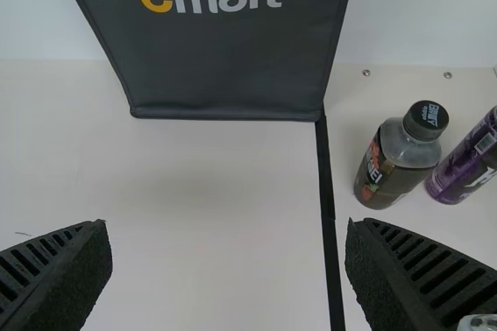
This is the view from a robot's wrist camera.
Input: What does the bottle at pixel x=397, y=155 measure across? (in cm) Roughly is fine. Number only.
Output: 8
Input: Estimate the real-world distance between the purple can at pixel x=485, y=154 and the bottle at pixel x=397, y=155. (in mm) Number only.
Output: 106
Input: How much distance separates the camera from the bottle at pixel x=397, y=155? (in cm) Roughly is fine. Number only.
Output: 37
